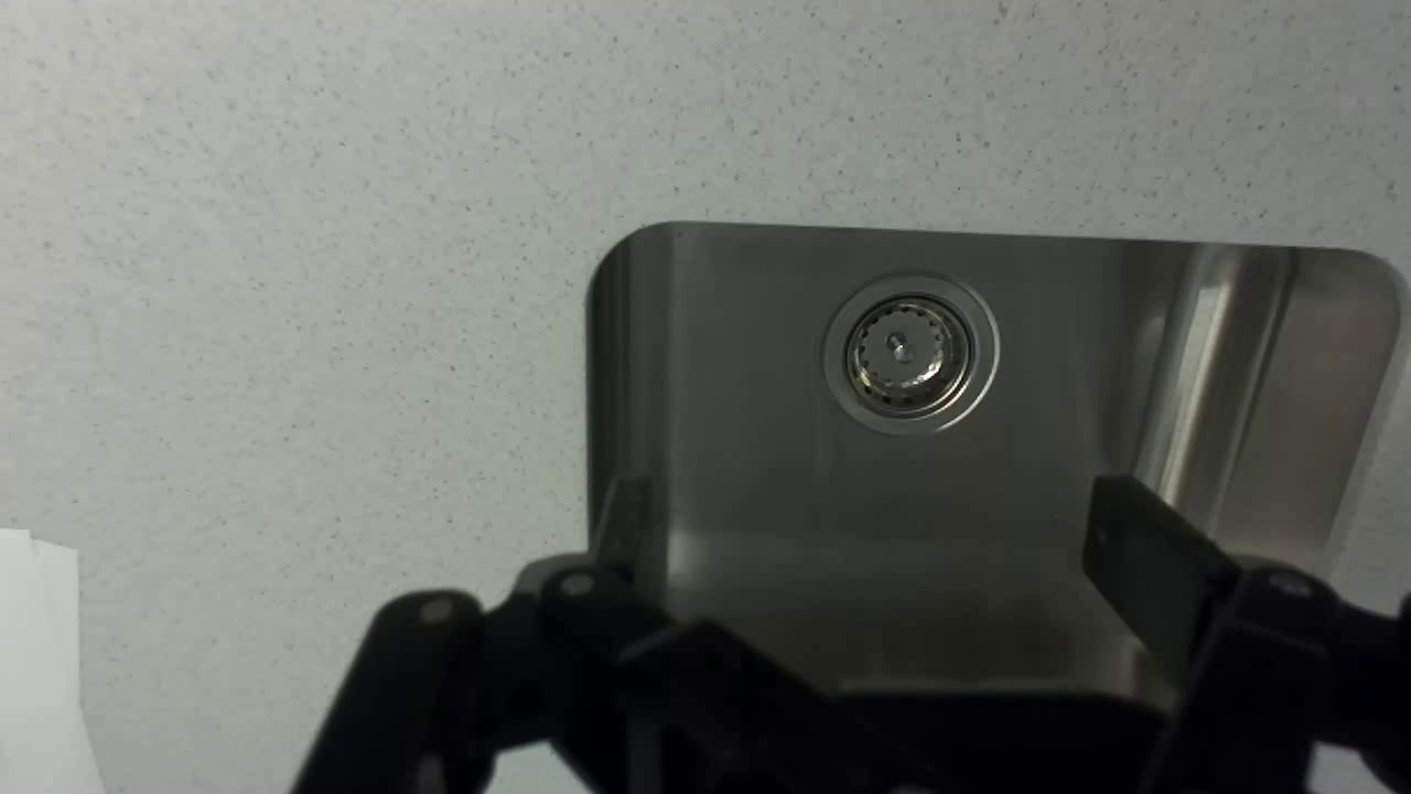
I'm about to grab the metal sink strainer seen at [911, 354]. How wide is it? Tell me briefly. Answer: About 0.117 meters across.
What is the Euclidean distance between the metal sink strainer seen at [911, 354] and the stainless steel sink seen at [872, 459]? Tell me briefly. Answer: About 0.079 meters, straight-line.
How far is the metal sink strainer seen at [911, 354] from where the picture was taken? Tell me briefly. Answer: 0.563 meters from the camera.
